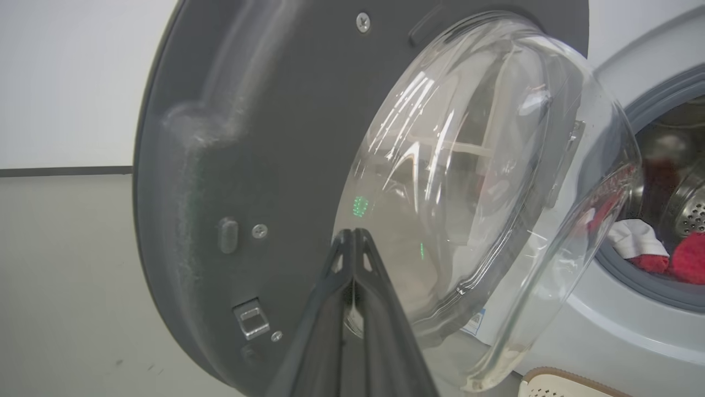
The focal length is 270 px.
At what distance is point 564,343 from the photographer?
454 mm

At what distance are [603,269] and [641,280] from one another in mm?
49

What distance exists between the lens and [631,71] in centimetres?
30.9

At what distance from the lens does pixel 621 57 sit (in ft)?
1.02

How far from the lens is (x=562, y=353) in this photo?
46.3cm

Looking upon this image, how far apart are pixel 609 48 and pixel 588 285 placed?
1.145 ft

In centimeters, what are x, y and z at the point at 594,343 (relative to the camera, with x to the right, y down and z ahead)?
(40.1, 24.8, 42.2)

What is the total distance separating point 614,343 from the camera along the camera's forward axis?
402mm

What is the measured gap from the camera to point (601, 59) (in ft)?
1.04

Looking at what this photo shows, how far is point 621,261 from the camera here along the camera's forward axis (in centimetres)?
39.9

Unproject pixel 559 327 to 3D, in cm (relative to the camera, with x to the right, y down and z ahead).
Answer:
(36.0, 23.3, 45.0)

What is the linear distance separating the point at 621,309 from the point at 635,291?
0.04 m

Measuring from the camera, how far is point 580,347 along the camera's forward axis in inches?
17.27

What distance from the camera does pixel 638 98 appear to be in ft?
1.03

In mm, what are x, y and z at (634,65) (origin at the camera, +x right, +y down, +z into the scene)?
(345, -154, 306)
